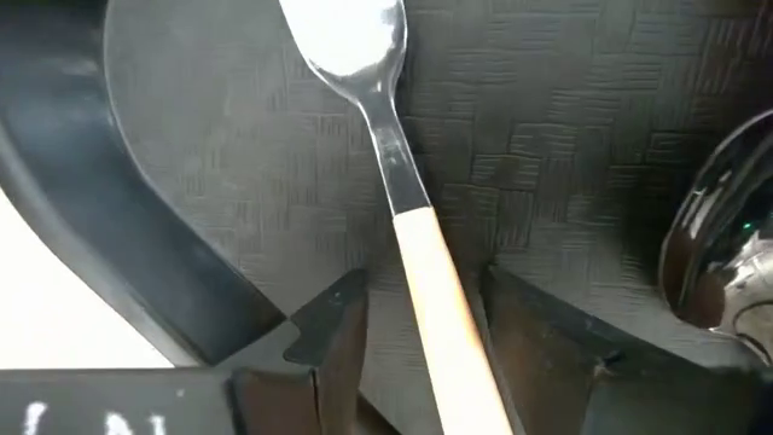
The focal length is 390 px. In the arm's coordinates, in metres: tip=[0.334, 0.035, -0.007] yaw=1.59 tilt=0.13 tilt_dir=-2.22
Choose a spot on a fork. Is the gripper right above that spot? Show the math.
Fork: at (417, 230)
Going straight down, the gripper lands at: (425, 289)
Offset right in the image ≈ -0.002 m
Offset up in the image ≈ 0.020 m
Image right, in the arm's axes = (cos(yaw), sin(yaw)) = (cos(1.59), sin(1.59)) = (-0.019, 1.000)
Image up, in the arm's axes = (-sin(yaw), cos(yaw)) = (-1.000, -0.019)
Move = offset right × image right + offset up × image up = -0.002 × (-0.019, 1.000) + 0.020 × (-1.000, -0.019) = (-0.020, -0.002) m
New position = tip + move = (0.334, 0.035) + (-0.020, -0.002) = (0.314, 0.033) m
Distance to move = √((-0.020)² + (-0.002)²) = 0.02010 m
Lined up (within 0.02 m)? 0.02010 ≥ 0.02, so no
